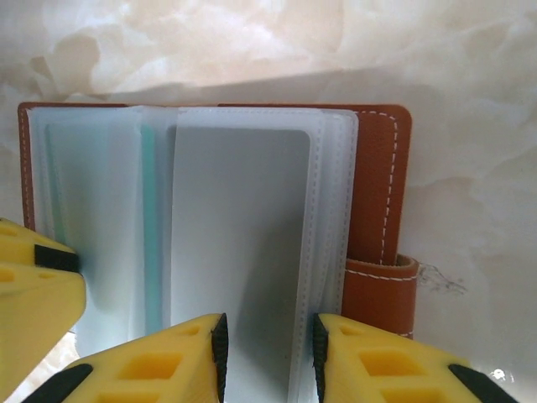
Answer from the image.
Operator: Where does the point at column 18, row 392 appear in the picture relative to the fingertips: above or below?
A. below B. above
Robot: A.
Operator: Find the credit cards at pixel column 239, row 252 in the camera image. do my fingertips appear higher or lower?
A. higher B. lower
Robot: B.
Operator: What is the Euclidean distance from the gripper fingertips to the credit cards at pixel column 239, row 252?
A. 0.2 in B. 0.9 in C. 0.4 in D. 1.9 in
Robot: B.
